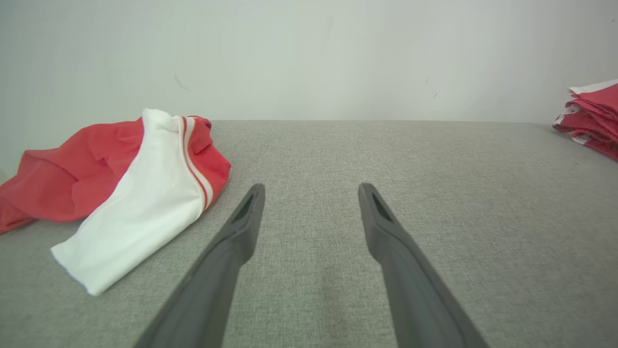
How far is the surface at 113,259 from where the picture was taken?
5.8 in
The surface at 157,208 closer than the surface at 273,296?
no
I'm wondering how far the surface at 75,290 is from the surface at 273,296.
5.0 in
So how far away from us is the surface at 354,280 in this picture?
5.7 in
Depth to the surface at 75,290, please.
5.5 in
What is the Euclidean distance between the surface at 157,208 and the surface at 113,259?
1.6 in
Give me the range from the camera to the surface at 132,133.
9.6 in
